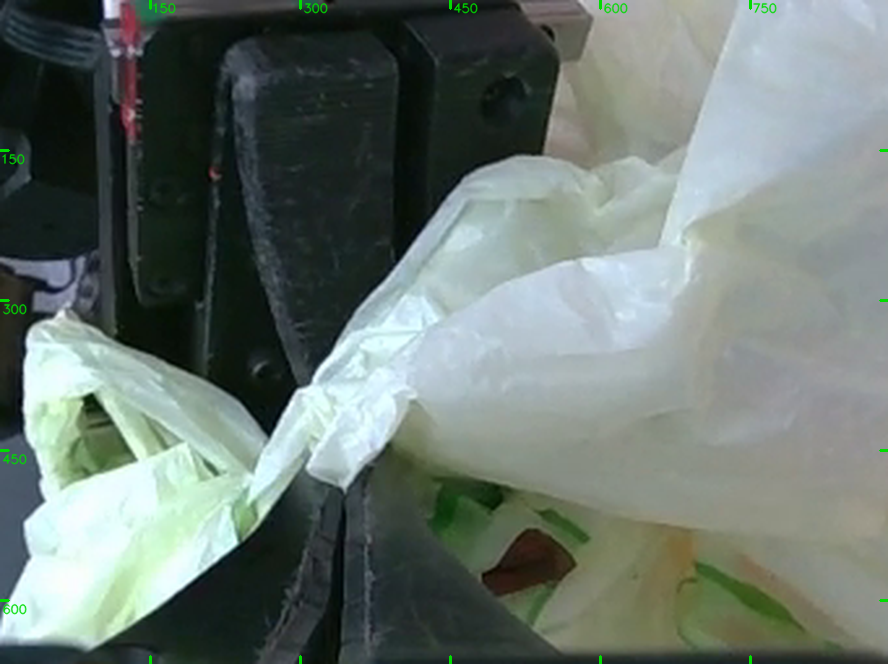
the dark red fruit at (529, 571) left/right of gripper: right
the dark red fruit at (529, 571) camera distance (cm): 15.3
